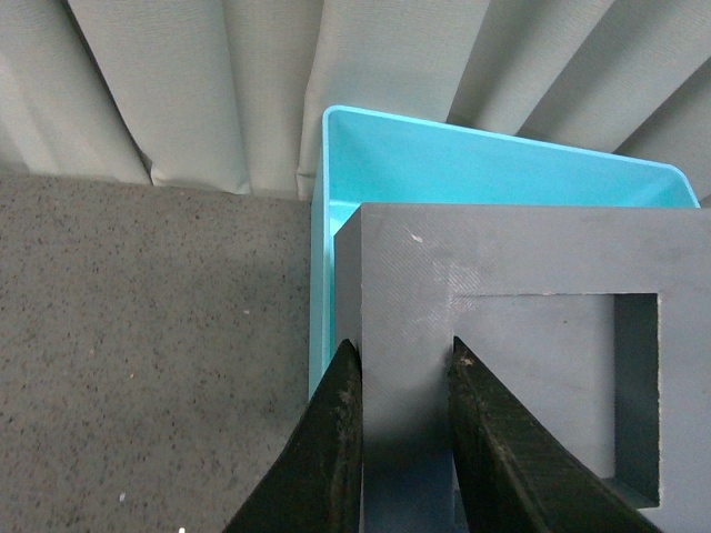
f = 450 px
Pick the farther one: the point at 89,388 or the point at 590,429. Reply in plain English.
The more distant is the point at 89,388.
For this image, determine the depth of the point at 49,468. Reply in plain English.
It's 26.0 centimetres away.
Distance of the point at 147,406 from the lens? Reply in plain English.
Somewhere near 28.7 centimetres.
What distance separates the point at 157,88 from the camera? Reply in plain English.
Somewhere near 25.7 centimetres.
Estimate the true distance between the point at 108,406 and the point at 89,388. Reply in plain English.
Somewhere around 1.8 centimetres.
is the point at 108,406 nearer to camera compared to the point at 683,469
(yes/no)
no
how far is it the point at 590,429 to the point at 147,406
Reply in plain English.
The distance is about 26.8 centimetres.
